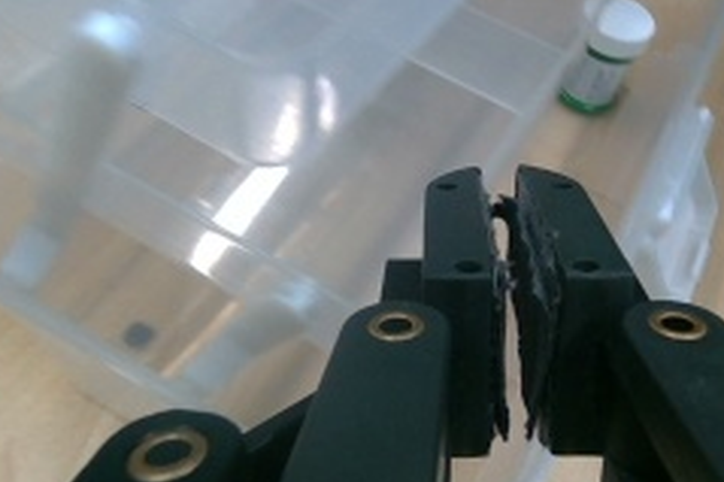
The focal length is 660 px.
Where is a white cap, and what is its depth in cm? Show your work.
Position in the image: (622, 31)
Edge pixels: (597, 17), (646, 41)
Apparent span = √((646 - 597)² + (41 - 17)²) = 55 px
True span ≈ 2.9 cm
Distance = focal length · true span / apparent span = 660 · 2.9 / 55 = 34.8 cm
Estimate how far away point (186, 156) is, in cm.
31.7
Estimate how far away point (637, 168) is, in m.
0.369
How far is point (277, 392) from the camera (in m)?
0.264
